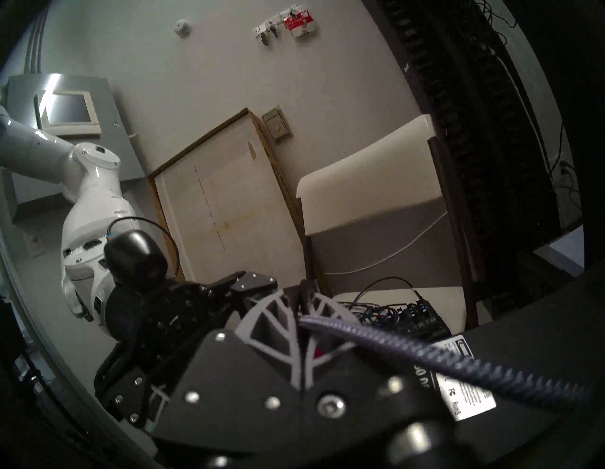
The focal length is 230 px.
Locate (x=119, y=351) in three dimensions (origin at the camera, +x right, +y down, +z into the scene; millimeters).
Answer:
(-138, 94, 151)

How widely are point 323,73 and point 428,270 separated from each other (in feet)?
3.008

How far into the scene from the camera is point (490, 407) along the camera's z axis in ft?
0.334

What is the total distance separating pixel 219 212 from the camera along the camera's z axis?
0.960 m

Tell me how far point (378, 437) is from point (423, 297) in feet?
2.022

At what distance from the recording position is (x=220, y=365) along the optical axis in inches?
2.45

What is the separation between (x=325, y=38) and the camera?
2.665ft

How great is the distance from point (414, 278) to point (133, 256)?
1042mm

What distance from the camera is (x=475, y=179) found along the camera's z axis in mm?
736

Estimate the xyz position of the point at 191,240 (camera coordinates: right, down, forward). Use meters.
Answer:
(-0.488, 0.049, 1.013)

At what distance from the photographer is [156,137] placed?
105.4 cm

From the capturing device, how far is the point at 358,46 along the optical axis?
0.798 meters

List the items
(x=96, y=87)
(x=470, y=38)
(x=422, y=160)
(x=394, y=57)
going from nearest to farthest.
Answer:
1. (x=422, y=160)
2. (x=470, y=38)
3. (x=394, y=57)
4. (x=96, y=87)

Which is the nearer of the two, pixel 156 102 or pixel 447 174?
pixel 447 174

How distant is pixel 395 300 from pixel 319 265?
45.5 centimetres

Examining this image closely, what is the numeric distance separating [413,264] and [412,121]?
0.617 meters

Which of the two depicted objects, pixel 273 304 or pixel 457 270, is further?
pixel 457 270

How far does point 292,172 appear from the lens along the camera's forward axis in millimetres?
979

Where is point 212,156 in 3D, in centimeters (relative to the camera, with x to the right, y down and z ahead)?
(-36.8, -30.9, 94.7)

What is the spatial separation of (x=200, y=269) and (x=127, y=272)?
0.952 m

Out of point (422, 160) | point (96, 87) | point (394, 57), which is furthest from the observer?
point (96, 87)

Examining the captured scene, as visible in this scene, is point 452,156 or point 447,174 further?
point 452,156

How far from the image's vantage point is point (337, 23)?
0.785m
